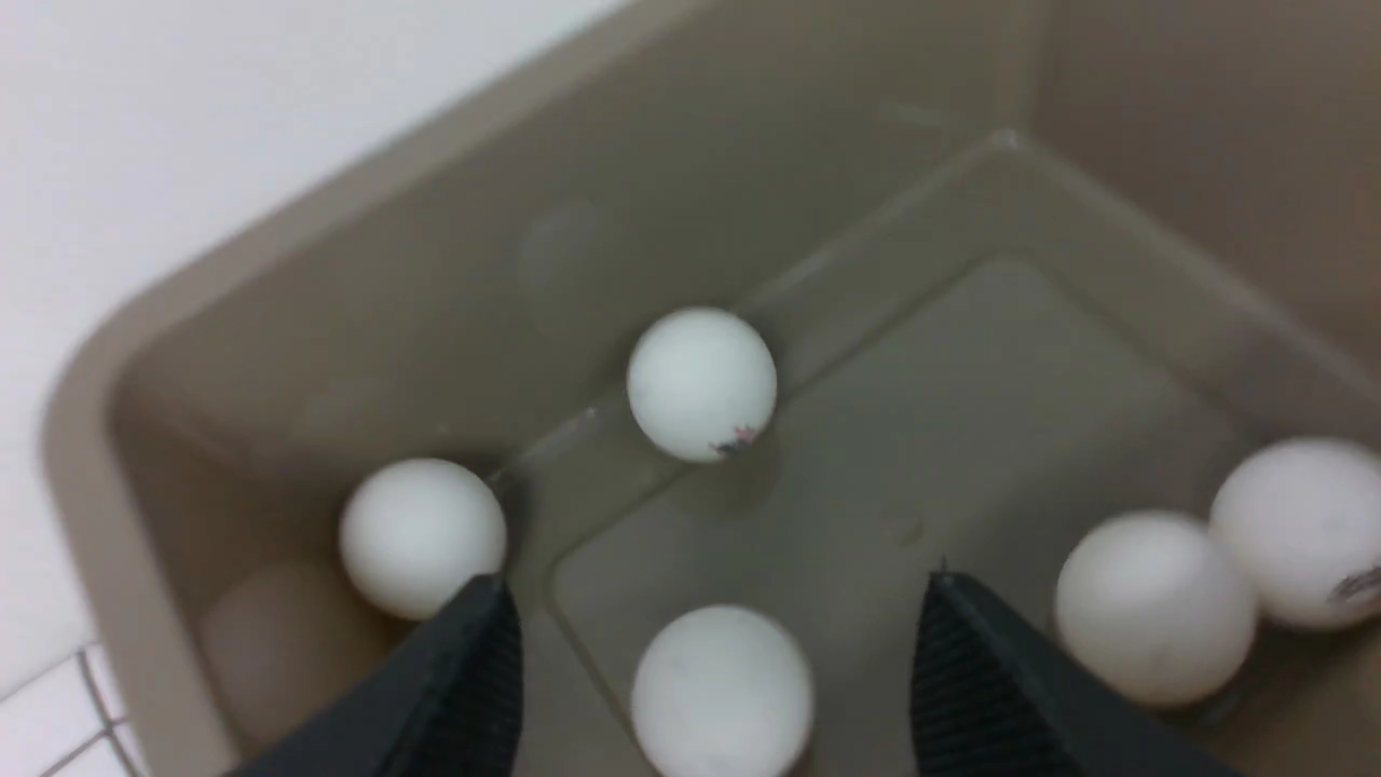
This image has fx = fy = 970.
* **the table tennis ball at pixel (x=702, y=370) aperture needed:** 40 millimeters
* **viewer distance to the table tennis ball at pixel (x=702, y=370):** 258 millimeters
